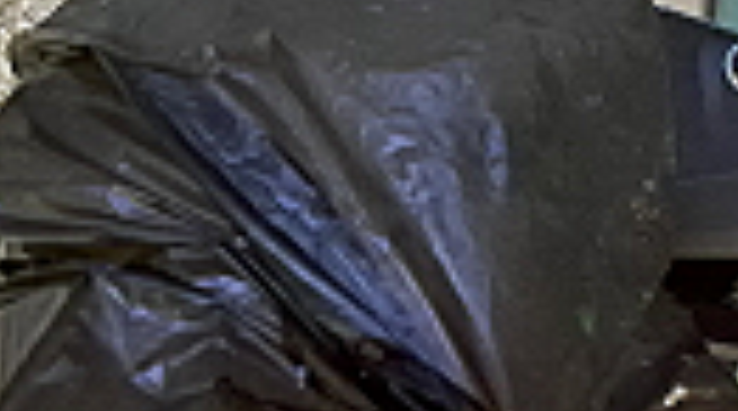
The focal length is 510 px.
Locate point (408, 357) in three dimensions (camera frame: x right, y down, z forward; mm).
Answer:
(9, 35, 115)

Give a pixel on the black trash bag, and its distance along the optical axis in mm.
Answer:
(363, 233), 118 mm

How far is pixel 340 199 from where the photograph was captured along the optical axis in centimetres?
12.1

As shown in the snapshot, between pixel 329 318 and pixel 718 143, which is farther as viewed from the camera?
pixel 718 143

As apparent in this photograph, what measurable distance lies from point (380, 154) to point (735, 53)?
1.957ft

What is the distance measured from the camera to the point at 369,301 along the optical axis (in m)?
0.119

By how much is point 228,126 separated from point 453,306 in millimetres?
74

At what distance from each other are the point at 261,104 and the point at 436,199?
51 millimetres

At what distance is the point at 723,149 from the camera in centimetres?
53.1

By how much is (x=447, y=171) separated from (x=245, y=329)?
2.56 inches

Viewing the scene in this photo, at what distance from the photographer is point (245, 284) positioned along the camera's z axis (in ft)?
0.435

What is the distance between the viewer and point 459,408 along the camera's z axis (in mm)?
111

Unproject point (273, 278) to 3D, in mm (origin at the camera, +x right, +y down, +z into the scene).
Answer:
(-25, 19, 131)

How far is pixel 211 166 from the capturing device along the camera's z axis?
0.451ft

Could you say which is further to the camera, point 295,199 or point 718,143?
point 718,143

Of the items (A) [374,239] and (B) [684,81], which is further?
(B) [684,81]

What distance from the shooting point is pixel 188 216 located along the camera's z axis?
138mm

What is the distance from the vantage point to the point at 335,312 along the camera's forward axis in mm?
124
